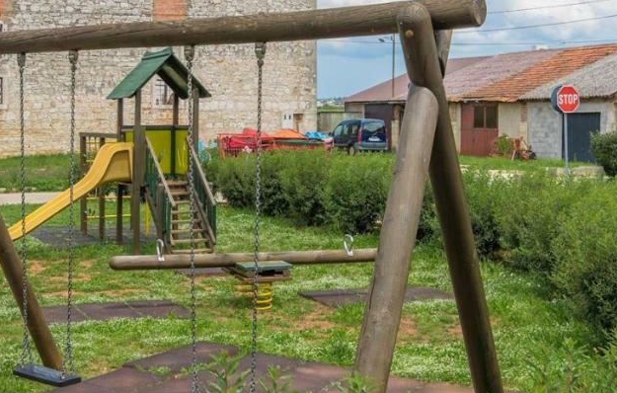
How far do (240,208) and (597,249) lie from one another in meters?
11.6

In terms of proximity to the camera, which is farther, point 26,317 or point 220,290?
point 220,290

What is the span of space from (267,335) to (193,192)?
120 inches

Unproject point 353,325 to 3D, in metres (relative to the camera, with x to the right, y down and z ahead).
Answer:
(0.38, 1.12, 8.77)

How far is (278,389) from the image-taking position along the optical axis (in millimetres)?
2650

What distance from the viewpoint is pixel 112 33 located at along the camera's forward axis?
16.1ft

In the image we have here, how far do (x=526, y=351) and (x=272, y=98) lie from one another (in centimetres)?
2795

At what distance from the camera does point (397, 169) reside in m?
3.63

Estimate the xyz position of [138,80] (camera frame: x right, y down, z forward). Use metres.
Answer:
(-2.29, -1.56, 13.15)

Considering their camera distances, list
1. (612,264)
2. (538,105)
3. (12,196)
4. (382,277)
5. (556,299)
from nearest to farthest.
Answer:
(382,277)
(612,264)
(556,299)
(12,196)
(538,105)

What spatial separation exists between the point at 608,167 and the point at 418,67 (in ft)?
71.3

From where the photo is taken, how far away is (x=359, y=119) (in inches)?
1480

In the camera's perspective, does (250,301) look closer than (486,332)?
No

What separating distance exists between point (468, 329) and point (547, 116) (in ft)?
115

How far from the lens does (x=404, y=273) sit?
137 inches

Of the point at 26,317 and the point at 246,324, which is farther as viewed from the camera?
the point at 246,324

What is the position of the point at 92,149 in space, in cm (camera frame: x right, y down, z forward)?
(-665, -143, 2995)

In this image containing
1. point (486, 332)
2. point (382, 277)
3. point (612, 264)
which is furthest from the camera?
point (612, 264)

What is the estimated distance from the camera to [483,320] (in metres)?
4.51

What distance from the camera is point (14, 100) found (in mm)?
30919

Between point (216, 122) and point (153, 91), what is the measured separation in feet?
8.51

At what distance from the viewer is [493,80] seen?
44.5 meters

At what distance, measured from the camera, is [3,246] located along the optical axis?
605 cm
